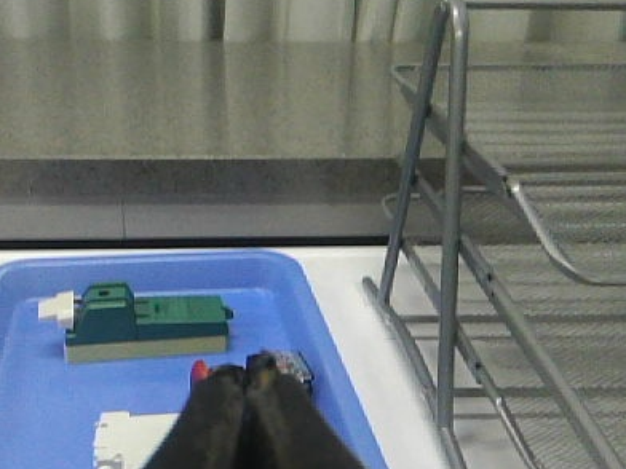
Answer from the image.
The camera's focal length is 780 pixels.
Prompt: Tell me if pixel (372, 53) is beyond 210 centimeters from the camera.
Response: no

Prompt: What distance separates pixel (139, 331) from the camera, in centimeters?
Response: approximately 56.2 centimeters

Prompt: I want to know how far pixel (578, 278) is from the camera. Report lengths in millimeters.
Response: approximately 389 millimeters

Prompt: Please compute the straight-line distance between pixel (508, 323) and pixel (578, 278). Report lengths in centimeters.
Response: approximately 4.7 centimeters

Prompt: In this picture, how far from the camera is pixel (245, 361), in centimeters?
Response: approximately 57.9 centimeters

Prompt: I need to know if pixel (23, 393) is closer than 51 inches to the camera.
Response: yes

